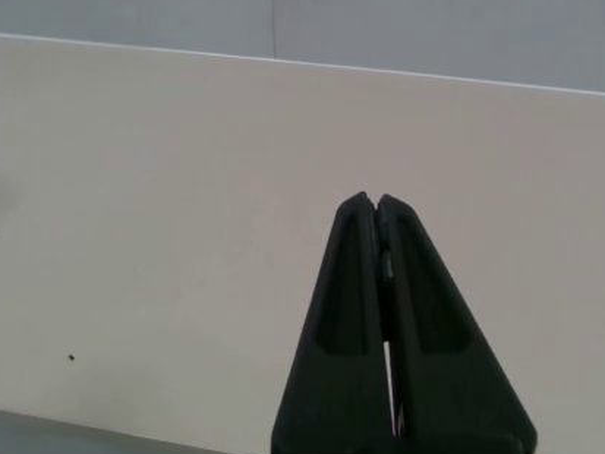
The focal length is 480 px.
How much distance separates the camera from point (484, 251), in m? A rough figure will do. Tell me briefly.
Point (484, 251) has a depth from the camera of 0.41 meters.
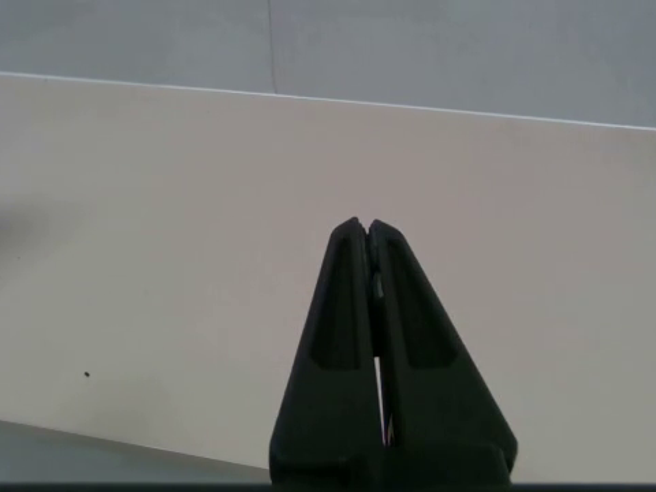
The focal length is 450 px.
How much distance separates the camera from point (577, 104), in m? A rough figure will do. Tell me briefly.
Point (577, 104) has a depth from the camera of 0.61 meters.
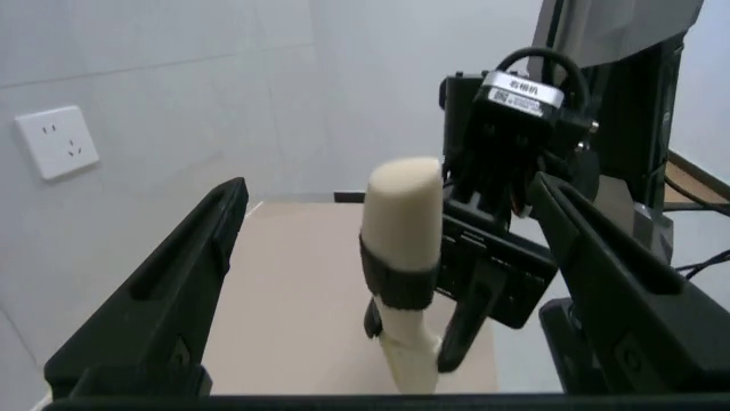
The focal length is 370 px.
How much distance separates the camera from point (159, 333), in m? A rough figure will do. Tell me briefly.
Point (159, 333) has a depth from the camera of 0.07 meters.
